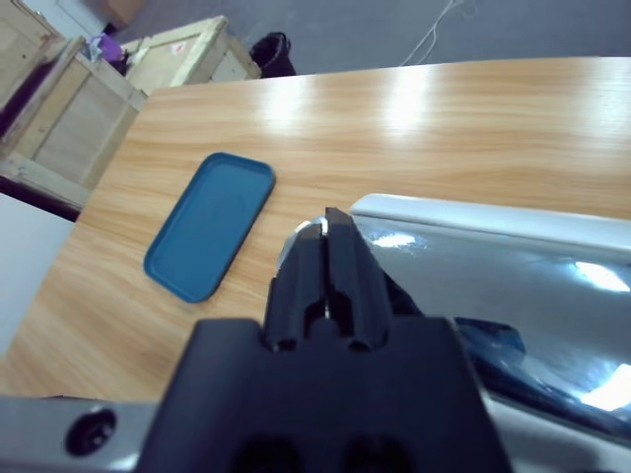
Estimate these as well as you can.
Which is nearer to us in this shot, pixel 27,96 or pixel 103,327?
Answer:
Pixel 103,327
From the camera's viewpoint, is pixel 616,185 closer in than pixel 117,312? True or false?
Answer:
True
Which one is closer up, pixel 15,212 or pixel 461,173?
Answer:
Pixel 461,173
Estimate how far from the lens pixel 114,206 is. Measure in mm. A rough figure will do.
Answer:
Around 574 millimeters
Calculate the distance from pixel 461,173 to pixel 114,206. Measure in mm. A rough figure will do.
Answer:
Around 618 millimeters
